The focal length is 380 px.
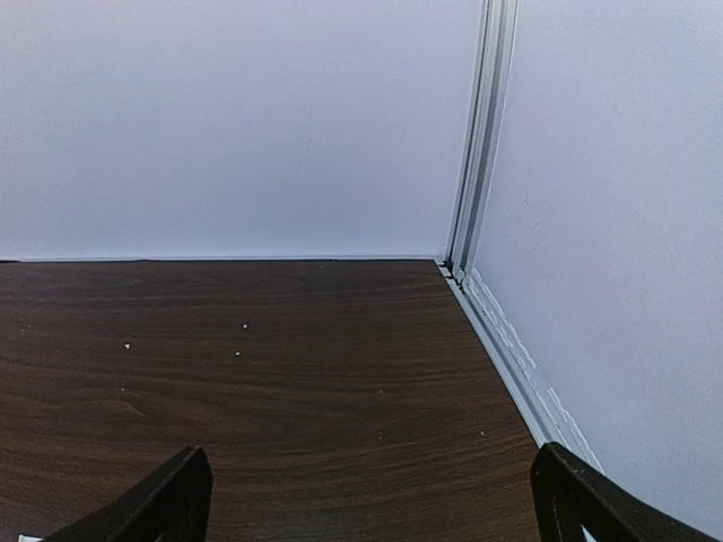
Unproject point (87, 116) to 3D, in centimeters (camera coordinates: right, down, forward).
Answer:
(-34.9, -19.0, 36.4)

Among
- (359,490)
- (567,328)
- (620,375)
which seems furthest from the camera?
(567,328)

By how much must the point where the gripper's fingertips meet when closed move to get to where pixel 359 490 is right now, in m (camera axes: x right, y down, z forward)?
(-0.006, 0.084, 0.121)

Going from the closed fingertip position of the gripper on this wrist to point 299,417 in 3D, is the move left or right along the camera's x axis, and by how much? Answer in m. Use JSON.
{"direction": "left", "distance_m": 0.050}

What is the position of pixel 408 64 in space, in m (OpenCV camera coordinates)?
(0.048, -0.238, 0.403)

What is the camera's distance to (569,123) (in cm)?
29.6

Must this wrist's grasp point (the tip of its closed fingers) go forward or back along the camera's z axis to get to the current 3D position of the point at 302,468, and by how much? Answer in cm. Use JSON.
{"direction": "forward", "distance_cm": 13.2}

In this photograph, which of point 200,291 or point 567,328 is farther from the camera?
point 200,291

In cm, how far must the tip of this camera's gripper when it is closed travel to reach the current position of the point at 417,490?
15.3

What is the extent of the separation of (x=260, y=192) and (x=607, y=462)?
453 mm

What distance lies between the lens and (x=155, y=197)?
1.408ft

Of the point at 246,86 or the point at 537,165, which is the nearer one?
the point at 537,165

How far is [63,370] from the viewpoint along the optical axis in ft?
0.84

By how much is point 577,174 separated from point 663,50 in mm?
134

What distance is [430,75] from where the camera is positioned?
41.2cm

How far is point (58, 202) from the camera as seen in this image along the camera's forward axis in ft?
1.32

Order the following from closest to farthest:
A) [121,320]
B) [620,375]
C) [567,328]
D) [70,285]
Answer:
1. [620,375]
2. [567,328]
3. [121,320]
4. [70,285]

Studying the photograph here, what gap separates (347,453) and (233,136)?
360 millimetres

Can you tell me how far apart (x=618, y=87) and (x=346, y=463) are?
0.34 meters

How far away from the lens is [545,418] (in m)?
0.27

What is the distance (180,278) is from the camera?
16.05 inches

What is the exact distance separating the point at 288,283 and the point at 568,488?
37.4 centimetres

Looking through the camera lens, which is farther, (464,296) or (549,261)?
(464,296)

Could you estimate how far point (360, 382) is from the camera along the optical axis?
11.78 inches

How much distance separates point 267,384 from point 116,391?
127 millimetres

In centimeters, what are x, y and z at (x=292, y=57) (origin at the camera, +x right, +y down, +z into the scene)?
(-8.4, -23.8, 38.1)

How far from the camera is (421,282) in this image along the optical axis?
44.6cm
